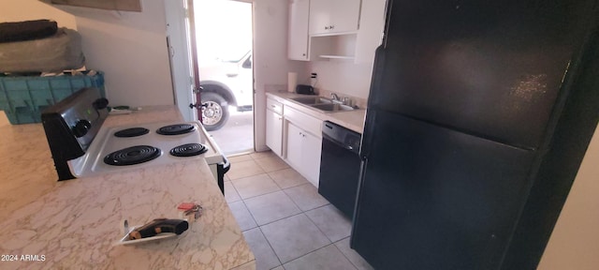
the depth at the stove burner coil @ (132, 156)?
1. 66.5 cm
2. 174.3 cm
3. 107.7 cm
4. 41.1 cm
3
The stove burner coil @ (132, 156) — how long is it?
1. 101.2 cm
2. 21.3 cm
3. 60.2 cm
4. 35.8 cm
2
